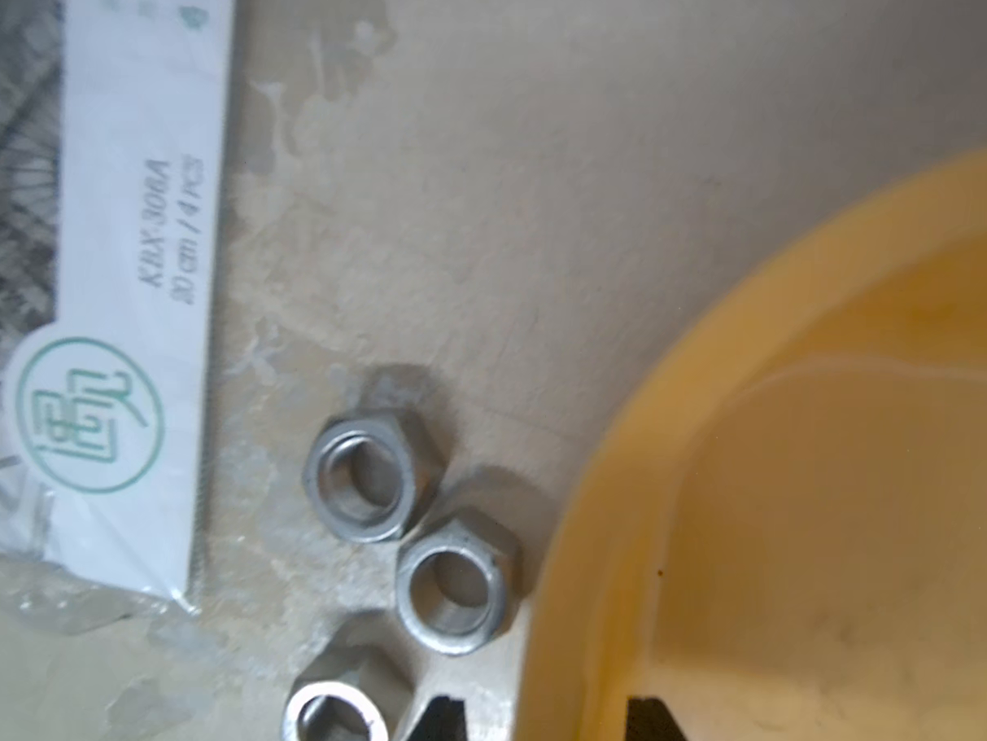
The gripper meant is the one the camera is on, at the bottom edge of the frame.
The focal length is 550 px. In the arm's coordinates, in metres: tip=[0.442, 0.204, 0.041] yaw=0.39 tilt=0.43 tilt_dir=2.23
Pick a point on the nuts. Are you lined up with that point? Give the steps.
Nuts: at (456, 580)
Spot straight below the gripper: (562, 664)
Gap right in the picture: about -0.023 m
Gap up in the picture: about 0.017 m
Picture right, in the arm's axes = (cos(yaw), sin(yaw)) = (cos(0.39), sin(0.39)) = (0.925, 0.380)
Picture up, in the arm's axes = (-sin(yaw), cos(yaw)) = (-0.380, 0.925)
Move = gap right * picture right + gap up * picture up = -0.023 * (0.925, 0.380) + 0.017 * (-0.380, 0.925) = (-0.028, 0.007) m
New position = tip + move = (0.442, 0.204) + (-0.028, 0.007) = (0.414, 0.211) m
Distance to move = sqrt((-0.028)^2 + 0.007^2) = 0.029 m
Lined up (within 0.02 m)? 0.029 >= 0.02, so no
